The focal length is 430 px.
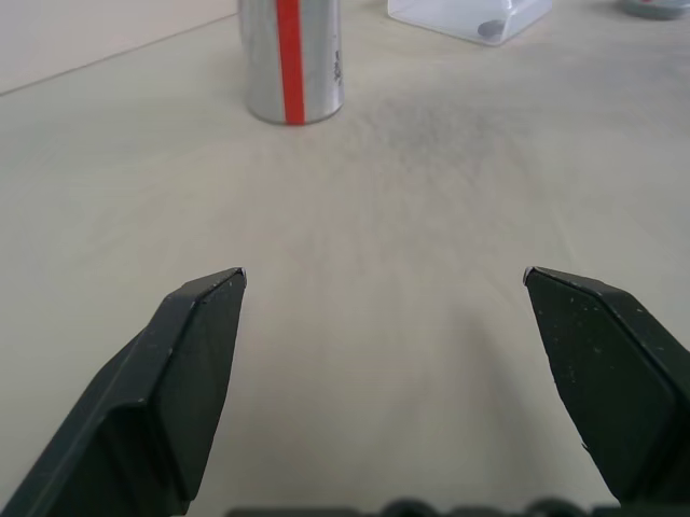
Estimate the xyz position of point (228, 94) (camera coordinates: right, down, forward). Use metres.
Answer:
(-0.069, -0.094, 0.245)

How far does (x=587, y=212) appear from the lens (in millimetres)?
176

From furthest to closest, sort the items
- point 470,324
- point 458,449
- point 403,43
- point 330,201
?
point 403,43 → point 330,201 → point 470,324 → point 458,449

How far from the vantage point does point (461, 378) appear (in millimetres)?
122

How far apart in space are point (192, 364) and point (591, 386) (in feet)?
0.230

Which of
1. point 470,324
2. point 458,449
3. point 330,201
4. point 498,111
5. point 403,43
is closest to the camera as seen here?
point 458,449

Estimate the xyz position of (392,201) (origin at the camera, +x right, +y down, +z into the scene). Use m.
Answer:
(0.019, -0.023, 0.181)

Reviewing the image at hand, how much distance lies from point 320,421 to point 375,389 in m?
0.019

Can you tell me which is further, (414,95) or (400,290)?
(414,95)

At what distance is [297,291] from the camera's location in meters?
0.147

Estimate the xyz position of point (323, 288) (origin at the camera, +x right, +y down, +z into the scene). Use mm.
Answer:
(-8, 11, 148)

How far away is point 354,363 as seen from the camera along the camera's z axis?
0.416 ft

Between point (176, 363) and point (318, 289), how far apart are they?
0.086 meters

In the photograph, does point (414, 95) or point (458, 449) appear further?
point (414, 95)

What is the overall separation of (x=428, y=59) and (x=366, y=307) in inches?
8.00

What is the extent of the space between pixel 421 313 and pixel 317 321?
0.034 m

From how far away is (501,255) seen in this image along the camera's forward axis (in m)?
0.159

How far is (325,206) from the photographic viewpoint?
0.179 m

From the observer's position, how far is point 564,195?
0.184m

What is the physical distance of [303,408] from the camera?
11.3 centimetres

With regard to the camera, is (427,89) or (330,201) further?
(427,89)

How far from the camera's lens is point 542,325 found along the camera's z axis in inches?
3.82
